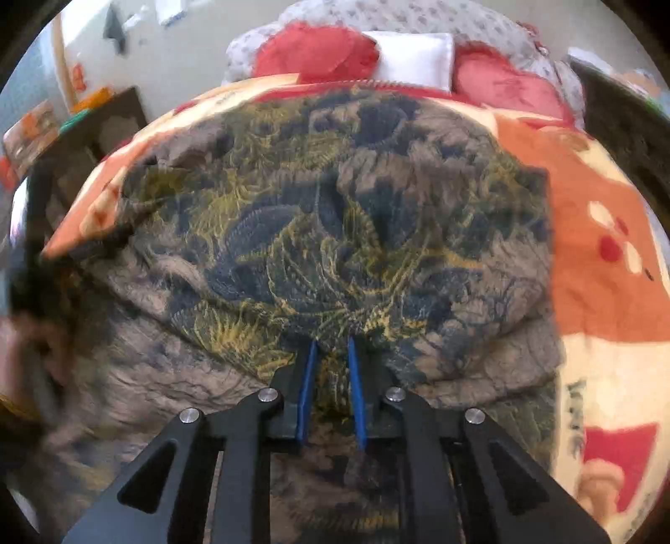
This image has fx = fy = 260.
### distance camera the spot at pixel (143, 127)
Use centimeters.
118 centimeters

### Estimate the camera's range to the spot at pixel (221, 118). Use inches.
10 inches

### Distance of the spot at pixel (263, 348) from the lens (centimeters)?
13 centimeters

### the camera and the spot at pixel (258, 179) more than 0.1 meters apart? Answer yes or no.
Yes

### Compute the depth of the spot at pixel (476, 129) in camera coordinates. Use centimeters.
17 centimeters

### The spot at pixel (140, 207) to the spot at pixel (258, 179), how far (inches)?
6 inches

